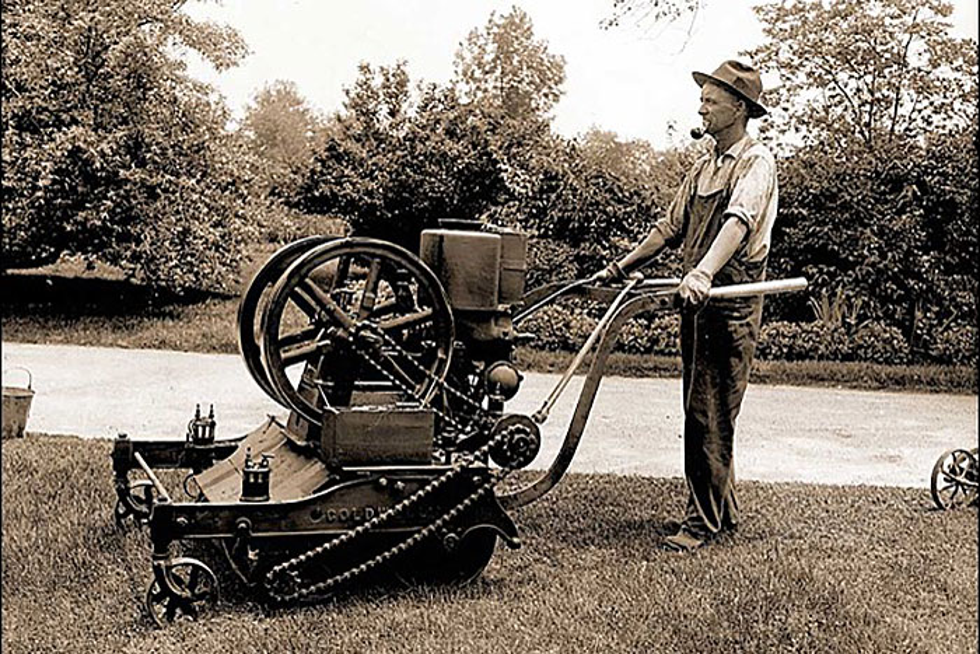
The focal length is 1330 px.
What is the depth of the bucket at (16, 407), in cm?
561.7
